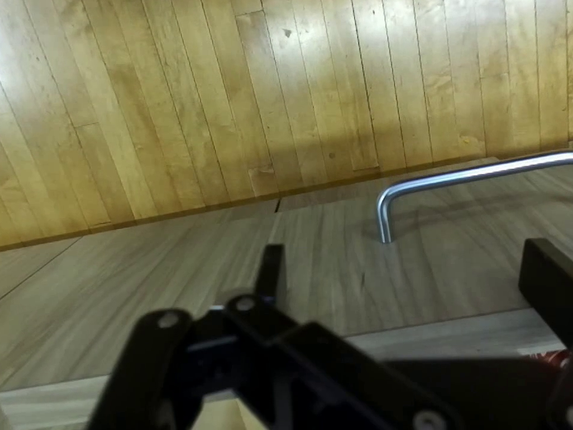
<question>I want to know how far the surface at (x=131, y=372) is from the camera. In cm, please. Use a full sentence.</question>
<answer>The distance between the lens and the surface at (x=131, y=372) is 9.4 cm.</answer>
<question>Tell me how far into the scene the surface at (x=474, y=146) sits, measured from the camera. In cm, please. Use a full sentence.</question>
<answer>Along the camera's viewing axis, the surface at (x=474, y=146) is 90.1 cm out.</answer>
<question>What depth does the camera see the surface at (x=3, y=127) at, in cm? Use a full sentence.</question>
<answer>The surface at (x=3, y=127) has a depth from the camera of 97.3 cm.</answer>
<question>From this vantage point, how far off is the surface at (x=46, y=258), in cm? Use a full sentence.</question>
<answer>The distance from the camera to the surface at (x=46, y=258) is 84.8 cm.</answer>
<question>Is the camera closer to the surface at (x=148, y=335) than to the surface at (x=189, y=80)? Yes or no?</question>
<answer>yes</answer>
<question>Give an estimate of the distance between the surface at (x=3, y=127) and the surface at (x=474, y=146). In cm, please. Use a full sentence.</question>
<answer>The estimated distance from the surface at (x=474, y=146) to the surface at (x=3, y=127) is 99.6 cm.</answer>
<question>Estimate the distance from the camera to the surface at (x=431, y=119). In cm, please. Use a full sentence.</question>
<answer>The estimated depth of the surface at (x=431, y=119) from the camera is 88.8 cm.</answer>
